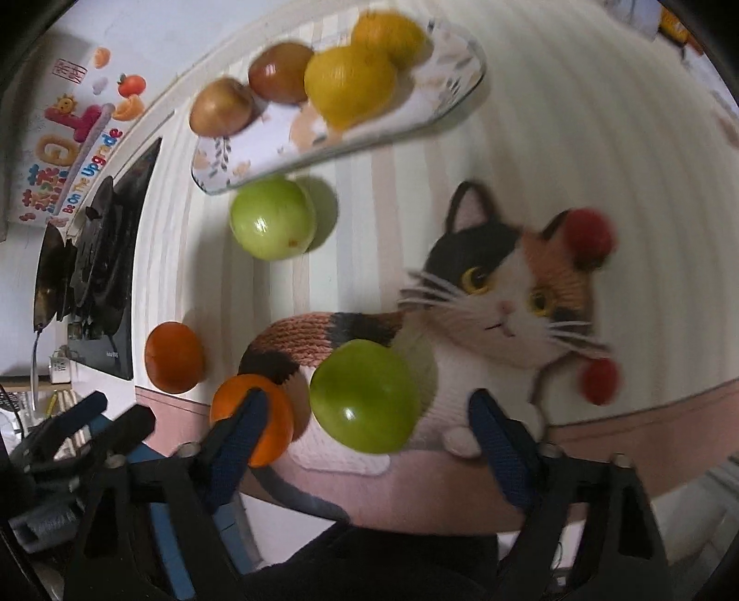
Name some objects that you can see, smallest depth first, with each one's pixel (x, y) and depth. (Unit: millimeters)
1. small red fruit: [599, 382], 110 mm
2. small red fruit: [590, 236], 113 mm
3. green apple: [365, 396], 126 mm
4. yellow lemon: [349, 86], 130 mm
5. green apple: [272, 218], 152 mm
6. orange fruit: [277, 435], 159 mm
7. orange fruit: [174, 355], 195 mm
8. white patterned tray: [283, 137], 206 mm

